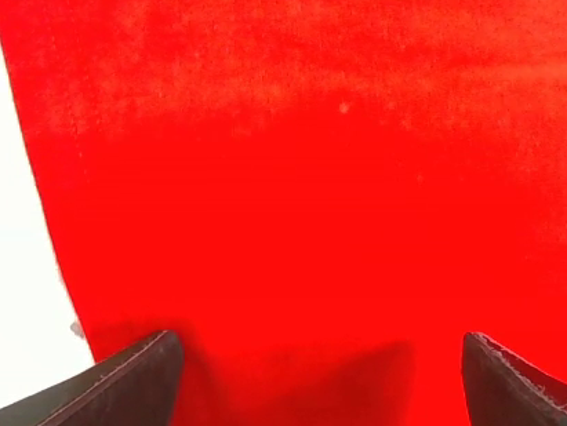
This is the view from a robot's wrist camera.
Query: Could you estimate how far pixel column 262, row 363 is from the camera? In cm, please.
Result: Approximately 15.3 cm
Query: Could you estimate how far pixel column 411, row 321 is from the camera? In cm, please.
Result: Approximately 16.0 cm
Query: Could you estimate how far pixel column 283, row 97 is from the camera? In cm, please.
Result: Approximately 15.6 cm
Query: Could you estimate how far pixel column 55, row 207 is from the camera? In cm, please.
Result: Approximately 14.9 cm
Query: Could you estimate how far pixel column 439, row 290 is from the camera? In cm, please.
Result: Approximately 16.2 cm
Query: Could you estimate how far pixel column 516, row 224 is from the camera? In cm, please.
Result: Approximately 16.6 cm
